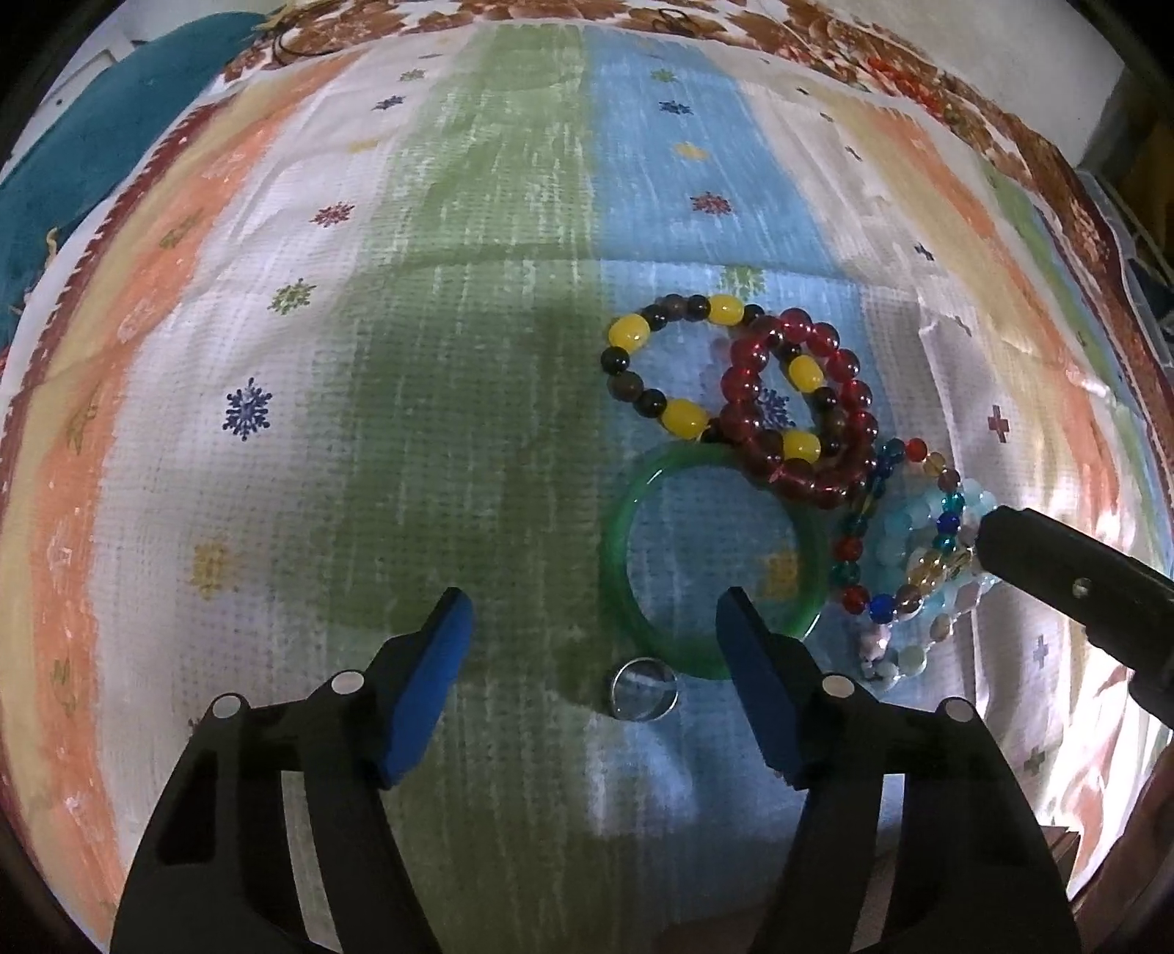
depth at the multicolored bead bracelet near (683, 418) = 0.142 m
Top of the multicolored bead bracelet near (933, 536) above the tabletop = 0.022 m
